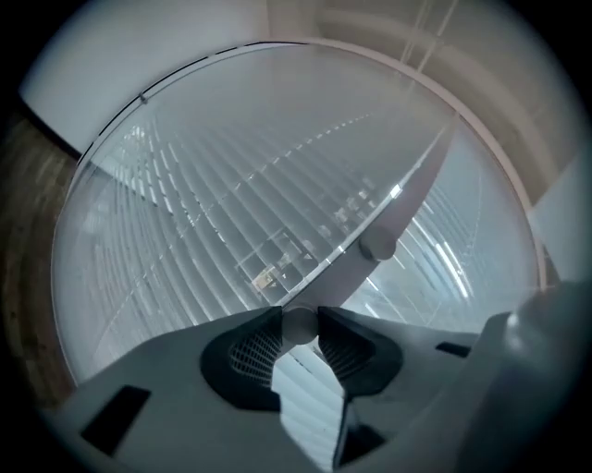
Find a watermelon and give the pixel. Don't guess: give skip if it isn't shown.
skip
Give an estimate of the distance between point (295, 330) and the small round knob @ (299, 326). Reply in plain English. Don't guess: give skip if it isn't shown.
Estimated: 4 millimeters.
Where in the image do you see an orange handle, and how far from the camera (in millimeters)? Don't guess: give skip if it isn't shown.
skip
